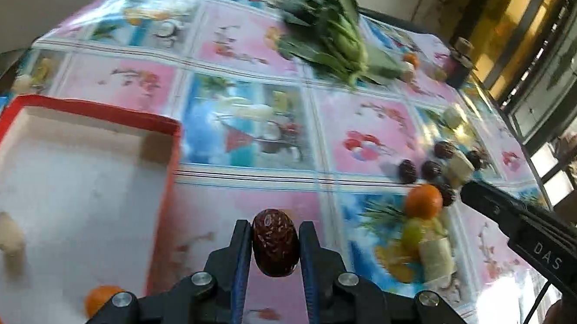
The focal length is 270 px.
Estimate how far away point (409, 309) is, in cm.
6.4
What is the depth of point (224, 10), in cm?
32.5
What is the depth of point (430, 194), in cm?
19.2
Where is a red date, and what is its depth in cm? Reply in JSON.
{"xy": [275, 241], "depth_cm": 10.3}
